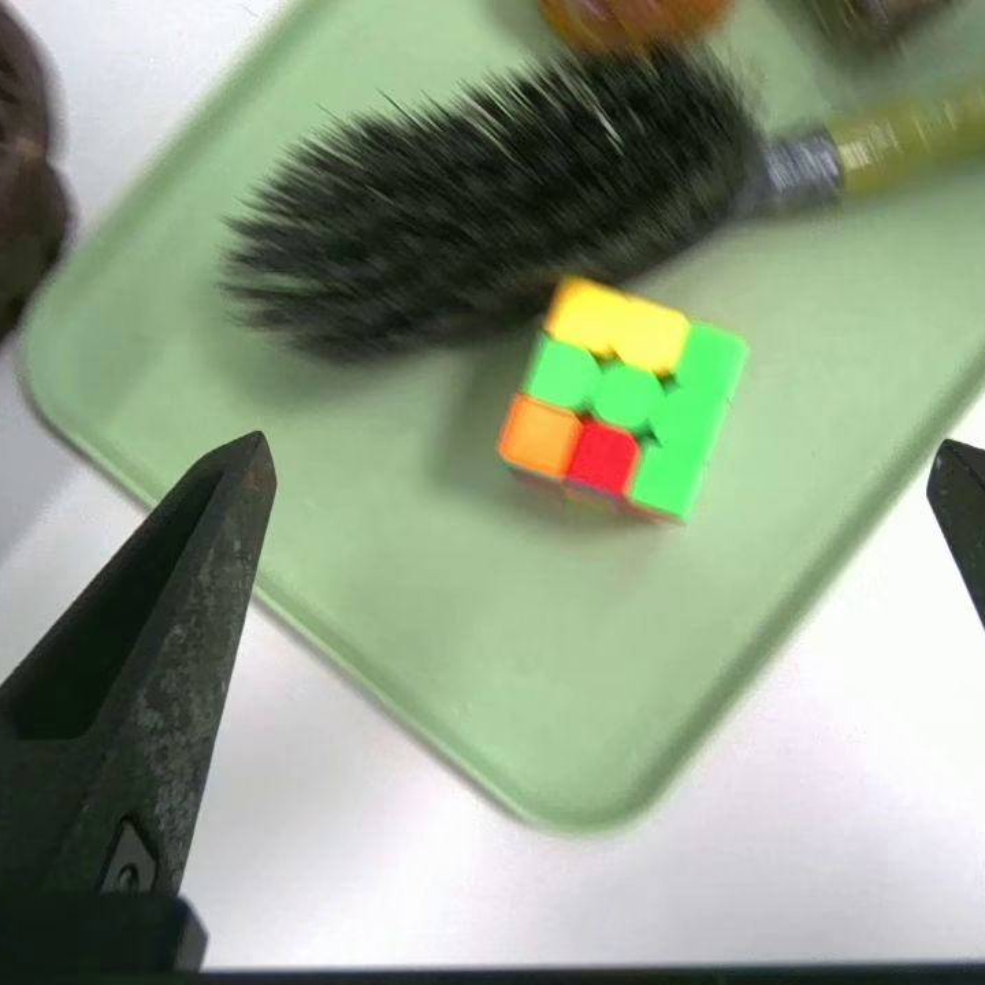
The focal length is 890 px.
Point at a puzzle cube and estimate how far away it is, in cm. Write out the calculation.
Position in the image: (631, 374)
Opposite edges: (588, 493), (656, 304)
Size in pixels = √((656 − 588)² + (493 − 304)²) = 201 px
True size ≈ 5.7 cm
Depth = focal length × true size / size in pixels = 890 × 5.7 / 201 = 25.2 cm
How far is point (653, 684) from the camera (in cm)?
29.8
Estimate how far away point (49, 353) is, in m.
0.301
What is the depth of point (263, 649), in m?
0.302
